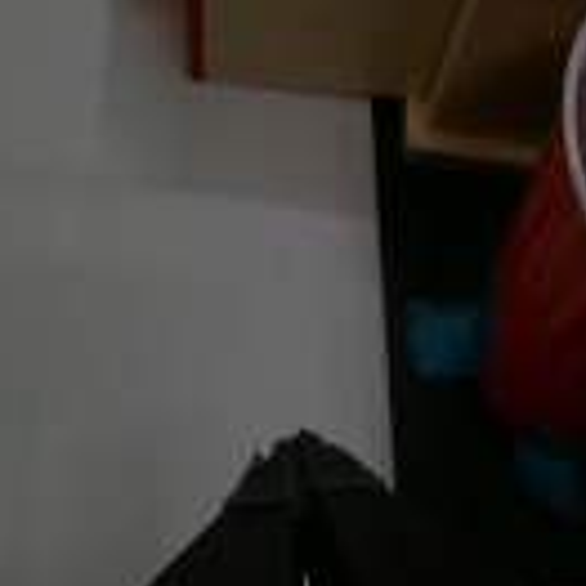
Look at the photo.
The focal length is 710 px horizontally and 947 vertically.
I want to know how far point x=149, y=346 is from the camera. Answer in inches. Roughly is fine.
10
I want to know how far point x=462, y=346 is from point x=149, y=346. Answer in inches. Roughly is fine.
5
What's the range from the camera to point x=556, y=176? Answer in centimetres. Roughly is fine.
20
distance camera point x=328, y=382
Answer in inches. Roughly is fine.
11
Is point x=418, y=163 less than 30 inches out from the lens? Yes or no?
Yes.
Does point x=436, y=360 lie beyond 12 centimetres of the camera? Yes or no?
Yes.
